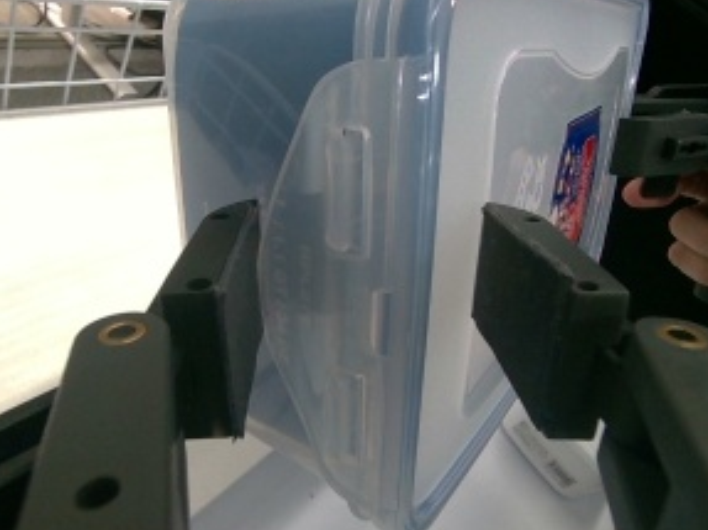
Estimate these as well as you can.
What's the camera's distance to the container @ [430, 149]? 0.103 m.
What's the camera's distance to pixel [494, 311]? 0.114 m.
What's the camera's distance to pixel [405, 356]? 0.123 m.
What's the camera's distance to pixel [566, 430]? 0.091 m.
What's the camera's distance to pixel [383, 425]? 0.135 m.
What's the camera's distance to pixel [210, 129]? 0.145 m.
